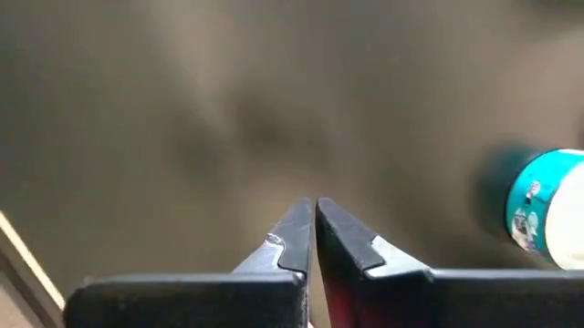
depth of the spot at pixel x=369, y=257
It's 6.4 centimetres away.
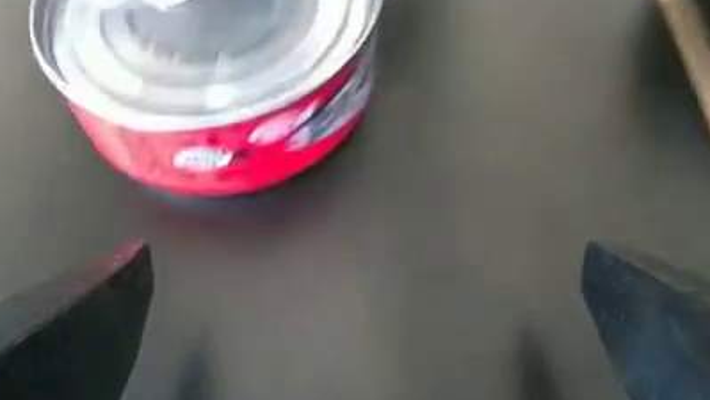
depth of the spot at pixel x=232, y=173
It's 13.1 centimetres away.
